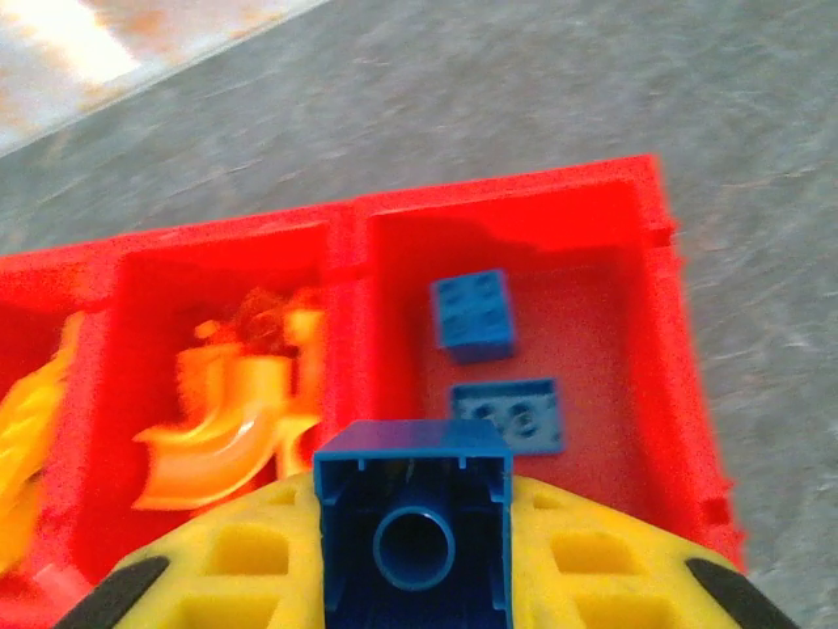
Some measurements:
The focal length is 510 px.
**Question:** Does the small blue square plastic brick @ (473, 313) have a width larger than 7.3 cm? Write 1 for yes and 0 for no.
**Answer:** 0

